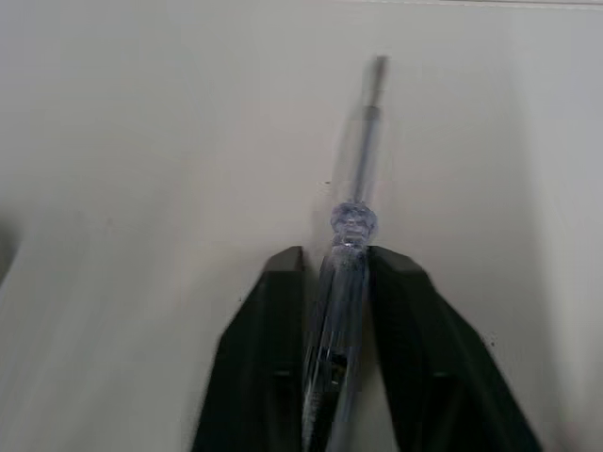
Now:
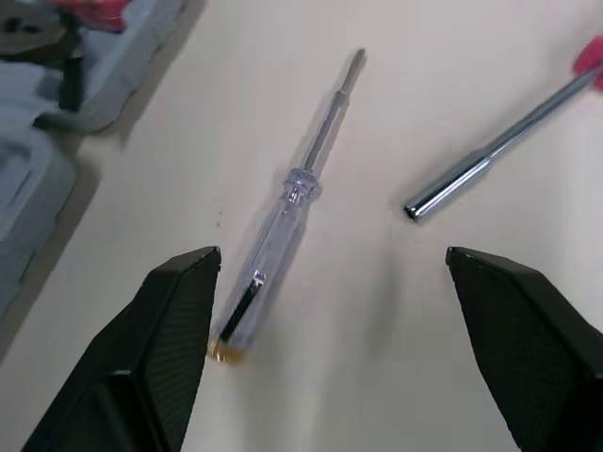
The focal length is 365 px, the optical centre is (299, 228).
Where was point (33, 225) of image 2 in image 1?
out of view
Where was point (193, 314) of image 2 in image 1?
on the gripper
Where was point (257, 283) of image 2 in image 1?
moved
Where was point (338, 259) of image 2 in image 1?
out of view
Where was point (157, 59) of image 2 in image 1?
out of view
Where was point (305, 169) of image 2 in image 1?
moved
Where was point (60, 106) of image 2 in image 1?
out of view
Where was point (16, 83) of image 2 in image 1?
out of view
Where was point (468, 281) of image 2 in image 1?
on the gripper
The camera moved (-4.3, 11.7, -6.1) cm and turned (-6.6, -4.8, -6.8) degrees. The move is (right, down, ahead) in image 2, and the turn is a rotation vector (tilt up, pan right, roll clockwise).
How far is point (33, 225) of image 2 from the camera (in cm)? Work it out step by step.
Match in image 1: out of view, so can't triangulate
Depth ≈ 12.8 cm
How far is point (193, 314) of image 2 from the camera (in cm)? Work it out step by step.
Match in image 1: it moves with the camera, so can't triangulate
Depth ≈ 8.0 cm
